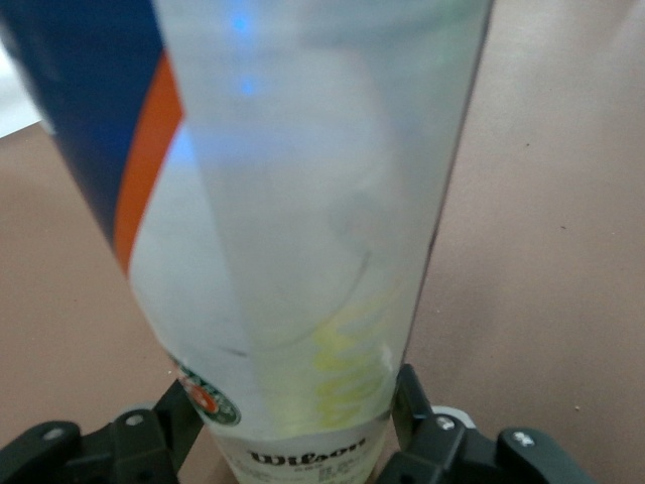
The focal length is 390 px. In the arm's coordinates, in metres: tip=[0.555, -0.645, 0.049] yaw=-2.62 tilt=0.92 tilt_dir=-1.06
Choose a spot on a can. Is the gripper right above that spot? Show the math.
Can: at (302, 222)
Going straight down, the gripper lands at: (305, 441)
Gap right in the image ≈ 0.006 m
Gap up in the image ≈ -0.025 m, ignoring height (the point only appears above the landing spot because of the viewpoint)
Image right, in the arm's axes = (cos(yaw), sin(yaw)) = (cos(-2.62), sin(-2.62)) = (-0.867, -0.498)
Image up, in the arm's axes = (-sin(yaw), cos(yaw)) = (0.498, -0.867)
Move = gap right × image right + gap up × image up = 0.006 × (-0.867, -0.498) + (-0.025) × (0.498, -0.867) = (-0.018, 0.019) m
New position = tip + move = (0.555, -0.645) + (-0.018, 0.019) = (0.537, -0.626) m
Length of the move = √((-0.018)² + 0.019²) = 0.026 m
Lined up (within 0.02 m)? 0.026 ≥ 0.02, so no
